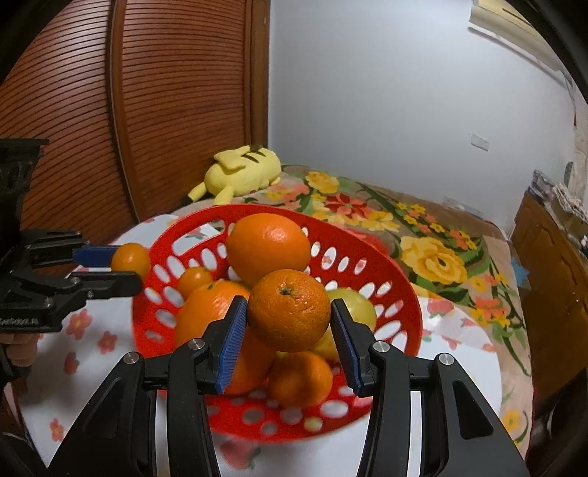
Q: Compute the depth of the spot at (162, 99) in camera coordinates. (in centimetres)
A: roughly 61.6 cm
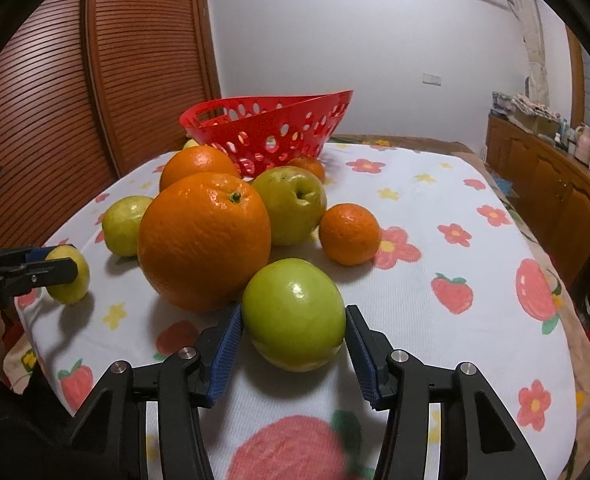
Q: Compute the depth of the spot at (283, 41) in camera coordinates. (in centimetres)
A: roughly 155.7 cm
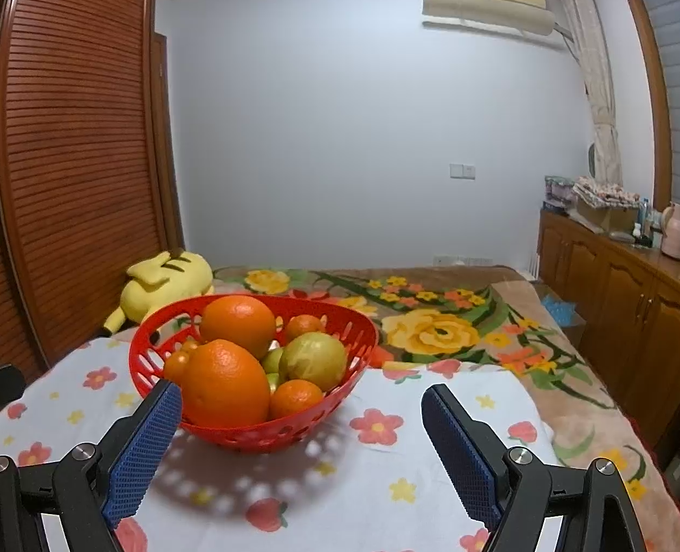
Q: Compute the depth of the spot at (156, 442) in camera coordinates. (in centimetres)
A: roughly 8.2 cm
